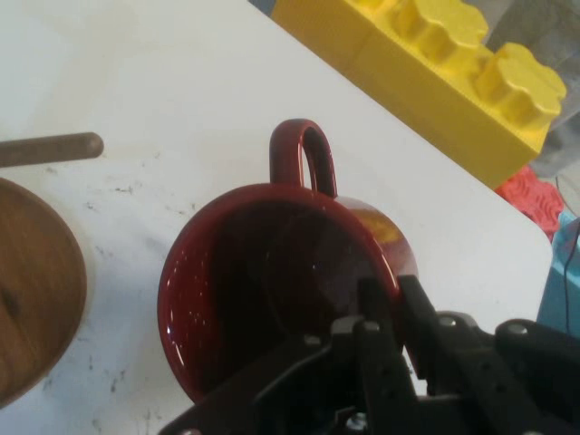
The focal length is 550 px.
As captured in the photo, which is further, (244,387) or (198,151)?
(198,151)

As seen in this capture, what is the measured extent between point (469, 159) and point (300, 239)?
663mm

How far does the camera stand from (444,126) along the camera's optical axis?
0.838 meters

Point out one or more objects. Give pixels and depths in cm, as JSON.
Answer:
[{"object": "mug", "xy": [272, 281], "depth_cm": 25.4}]

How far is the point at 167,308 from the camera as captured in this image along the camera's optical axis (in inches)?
7.78

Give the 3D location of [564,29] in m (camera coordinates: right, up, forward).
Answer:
(0.509, 0.349, 1.029)

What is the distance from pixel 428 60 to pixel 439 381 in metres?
0.749

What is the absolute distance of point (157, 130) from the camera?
0.423m

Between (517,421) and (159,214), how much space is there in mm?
323

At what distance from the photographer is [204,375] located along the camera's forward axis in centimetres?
20.2

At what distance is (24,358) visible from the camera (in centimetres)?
29.8

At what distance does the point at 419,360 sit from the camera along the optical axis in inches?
5.92

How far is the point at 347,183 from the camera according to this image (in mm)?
478

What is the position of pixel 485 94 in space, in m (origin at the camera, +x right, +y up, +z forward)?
(0.281, 0.177, 0.799)

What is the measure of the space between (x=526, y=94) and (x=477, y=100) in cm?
6.5

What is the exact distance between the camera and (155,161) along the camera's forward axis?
407 mm
